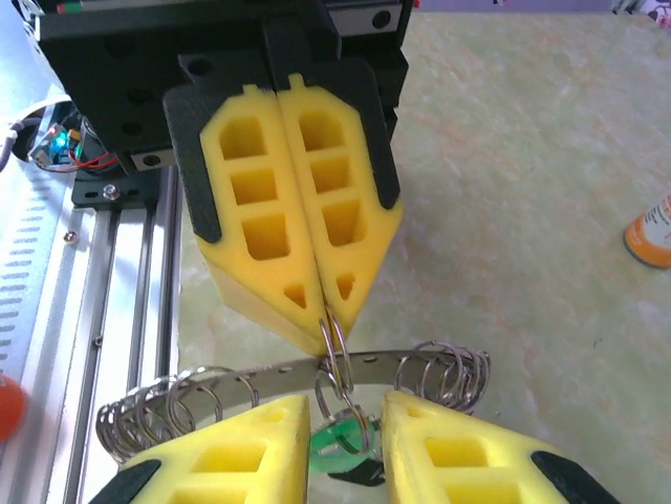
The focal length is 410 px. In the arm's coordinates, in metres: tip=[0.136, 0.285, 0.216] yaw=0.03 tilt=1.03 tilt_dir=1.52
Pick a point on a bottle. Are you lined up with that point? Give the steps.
Bottle: at (648, 233)
Where the gripper would land, going straight down: (310, 485)
Gap right in the image ≈ 0.299 m
Gap up in the image ≈ 0.191 m
Image right, in the arm's axes = (cos(yaw), sin(yaw)) = (cos(0.03), sin(0.03)) = (1.000, 0.030)
Image up, in the arm's axes = (-sin(yaw), cos(yaw)) = (-0.030, 1.000)
Move = gap right * image right + gap up * image up = 0.299 * (1.000, 0.030) + 0.191 * (-0.030, 1.000) = (0.293, 0.200) m
Target = tip + move = (0.136, 0.285) + (0.293, 0.200) = (0.429, 0.485) m
Distance to move = sqrt(0.293^2 + 0.200^2) = 0.355 m
Lined up (within 0.02 m)? 0.355 >= 0.02, so no
